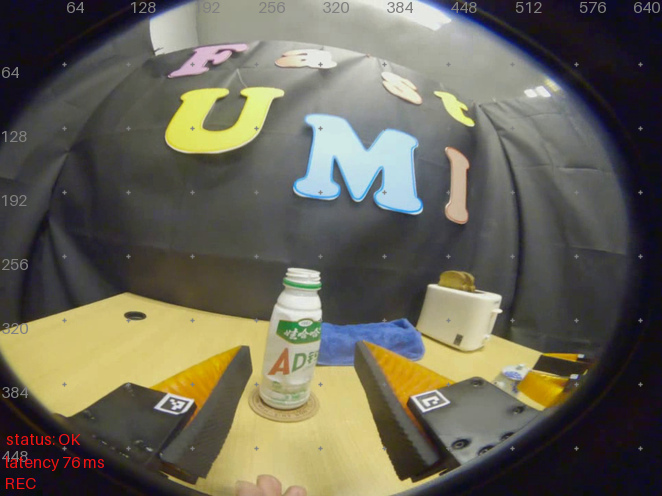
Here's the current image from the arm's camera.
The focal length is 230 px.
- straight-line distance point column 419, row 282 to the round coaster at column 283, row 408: 20.4 inches
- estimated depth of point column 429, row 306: 22.1 inches
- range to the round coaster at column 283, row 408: 7.6 inches
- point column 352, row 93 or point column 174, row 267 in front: point column 174, row 267
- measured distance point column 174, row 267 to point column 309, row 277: 18.3 inches
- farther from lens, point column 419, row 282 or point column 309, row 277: point column 419, row 282
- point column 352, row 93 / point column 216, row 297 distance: 32.7 inches
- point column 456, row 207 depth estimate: 26.2 inches
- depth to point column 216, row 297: 19.3 inches
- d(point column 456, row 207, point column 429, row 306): 15.5 inches
